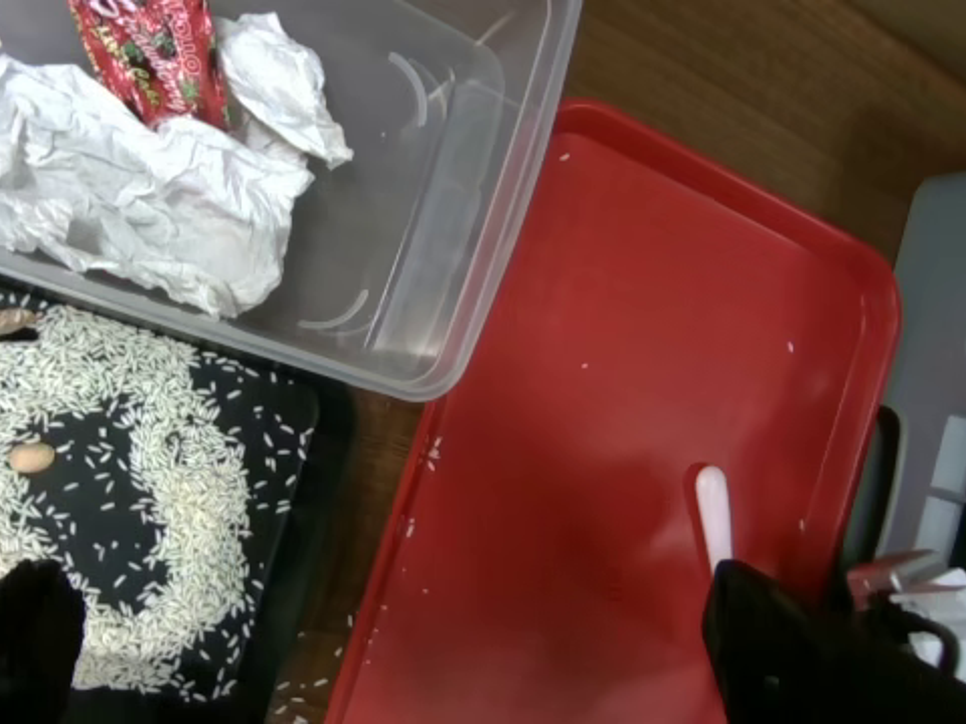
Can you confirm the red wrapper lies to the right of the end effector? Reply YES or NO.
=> NO
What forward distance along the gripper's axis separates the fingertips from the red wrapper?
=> 9.1 in
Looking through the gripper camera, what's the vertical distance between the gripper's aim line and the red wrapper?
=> up: 3.0 in
